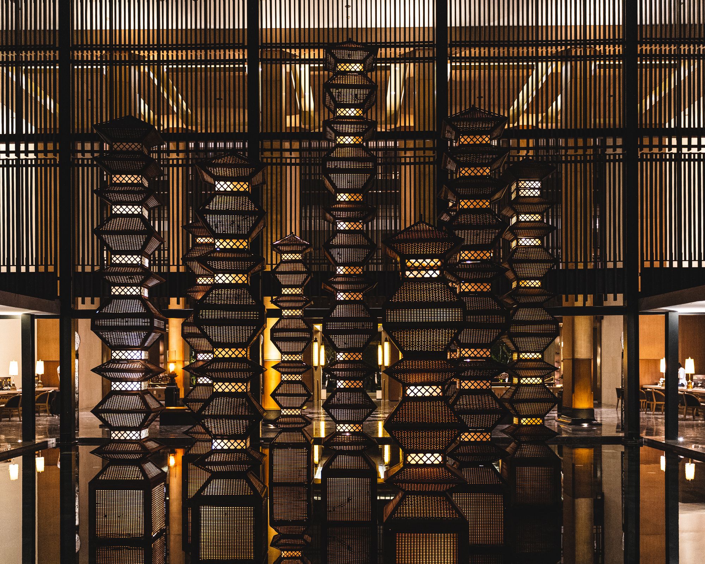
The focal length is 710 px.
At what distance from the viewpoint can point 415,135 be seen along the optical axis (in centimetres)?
1103

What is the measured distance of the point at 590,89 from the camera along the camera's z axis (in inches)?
445

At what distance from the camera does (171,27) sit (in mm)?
11305

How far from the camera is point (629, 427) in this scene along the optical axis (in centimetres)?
1088

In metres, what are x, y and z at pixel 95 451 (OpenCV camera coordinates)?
(-2.47, 1.63, 6.82)

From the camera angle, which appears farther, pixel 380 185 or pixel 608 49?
pixel 380 185

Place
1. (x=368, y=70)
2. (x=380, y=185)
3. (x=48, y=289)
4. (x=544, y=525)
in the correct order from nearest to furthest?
(x=544, y=525)
(x=368, y=70)
(x=48, y=289)
(x=380, y=185)

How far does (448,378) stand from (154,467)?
3.21 metres

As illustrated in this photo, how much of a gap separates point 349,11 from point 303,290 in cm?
514

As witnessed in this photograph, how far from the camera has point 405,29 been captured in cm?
1121

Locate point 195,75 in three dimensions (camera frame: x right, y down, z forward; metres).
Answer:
(-2.51, -3.29, 11.31)

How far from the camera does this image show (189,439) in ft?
36.1

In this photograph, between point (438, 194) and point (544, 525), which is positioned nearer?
point (544, 525)

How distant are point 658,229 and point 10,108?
10.4 m

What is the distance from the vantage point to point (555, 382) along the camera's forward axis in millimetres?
20281

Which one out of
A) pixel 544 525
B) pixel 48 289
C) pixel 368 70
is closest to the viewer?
pixel 544 525

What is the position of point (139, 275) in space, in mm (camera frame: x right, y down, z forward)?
(-2074, -60, 6898)

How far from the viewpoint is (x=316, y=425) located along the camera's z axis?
13.2m

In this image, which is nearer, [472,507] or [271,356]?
[472,507]

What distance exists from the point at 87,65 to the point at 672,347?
10027mm

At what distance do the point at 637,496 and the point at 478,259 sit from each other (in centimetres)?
283

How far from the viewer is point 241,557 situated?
16.5 ft

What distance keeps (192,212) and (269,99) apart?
2.16 m
